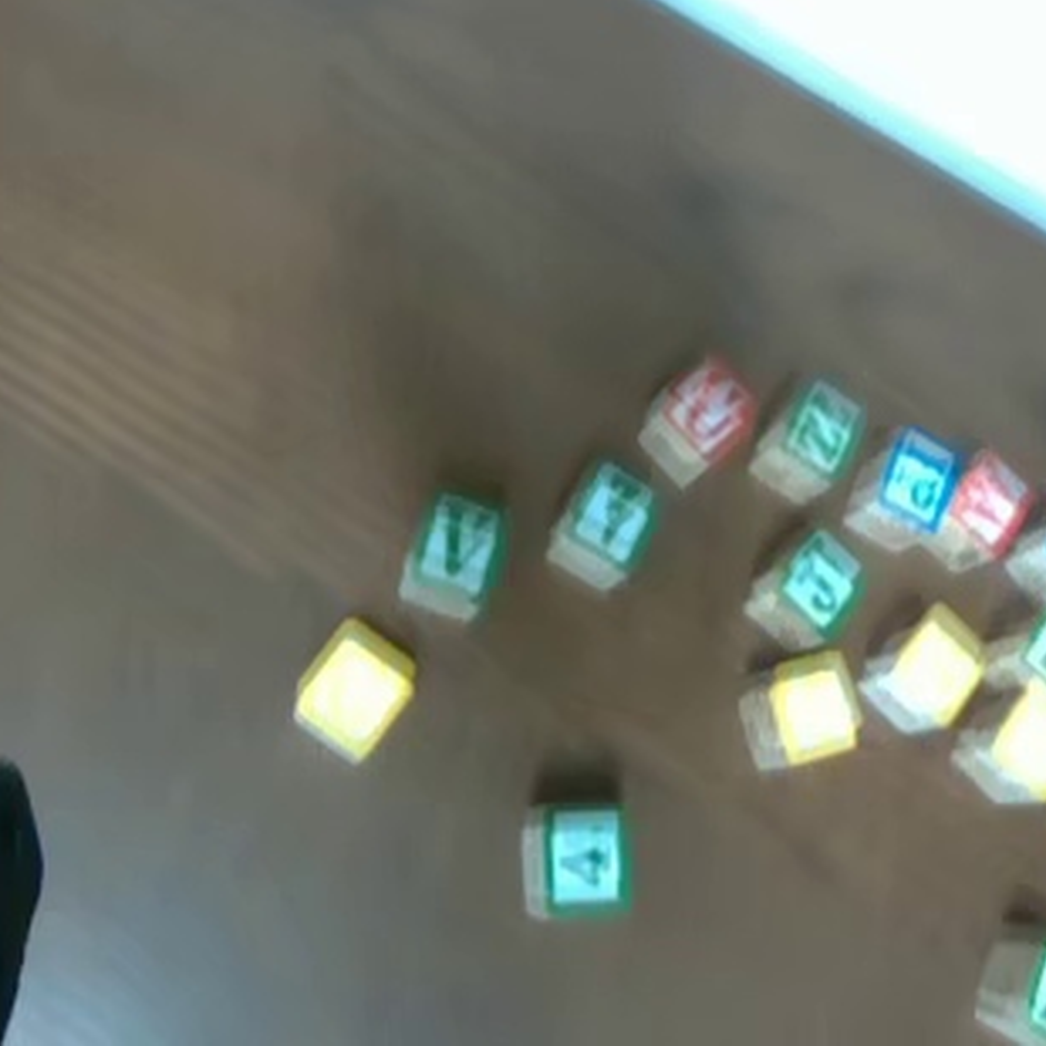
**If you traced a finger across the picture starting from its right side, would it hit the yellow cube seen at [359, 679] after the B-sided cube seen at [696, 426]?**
yes

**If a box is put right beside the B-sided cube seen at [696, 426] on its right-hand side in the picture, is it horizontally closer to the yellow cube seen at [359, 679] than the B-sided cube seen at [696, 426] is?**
no

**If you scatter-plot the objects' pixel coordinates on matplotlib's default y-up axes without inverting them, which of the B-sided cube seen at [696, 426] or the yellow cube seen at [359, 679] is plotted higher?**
the yellow cube

